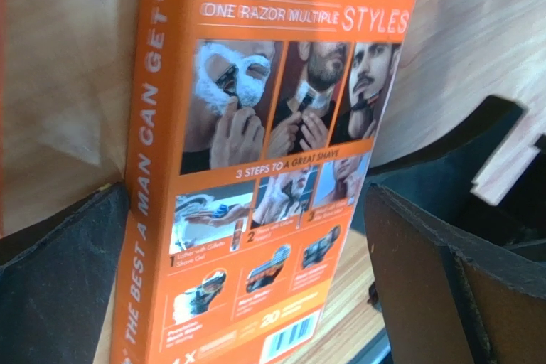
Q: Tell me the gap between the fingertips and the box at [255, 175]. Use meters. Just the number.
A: 0.007
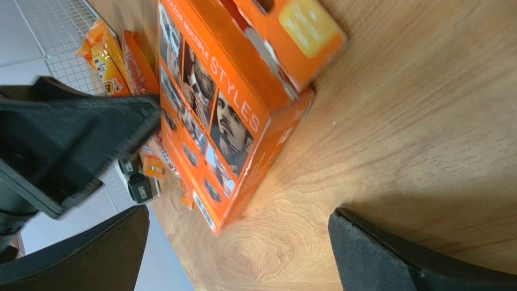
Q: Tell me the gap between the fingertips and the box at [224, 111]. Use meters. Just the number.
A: 0.048
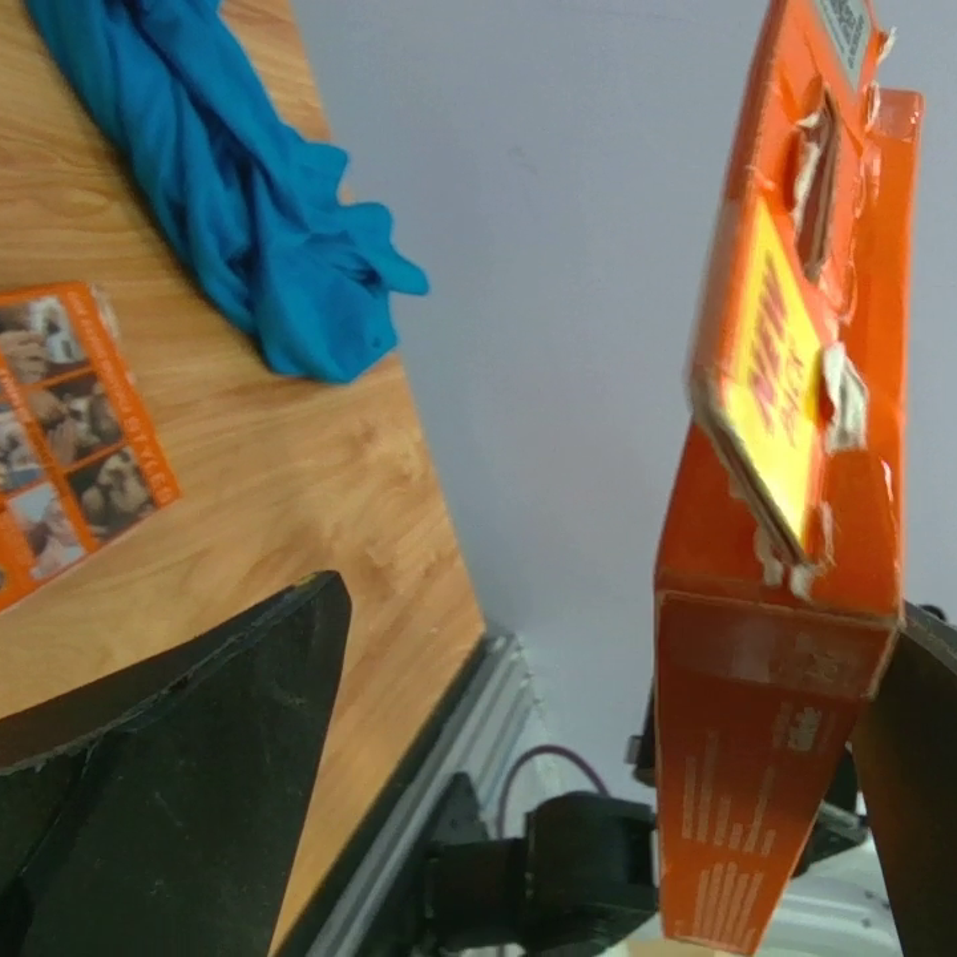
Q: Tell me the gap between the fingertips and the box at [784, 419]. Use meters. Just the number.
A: 0.073
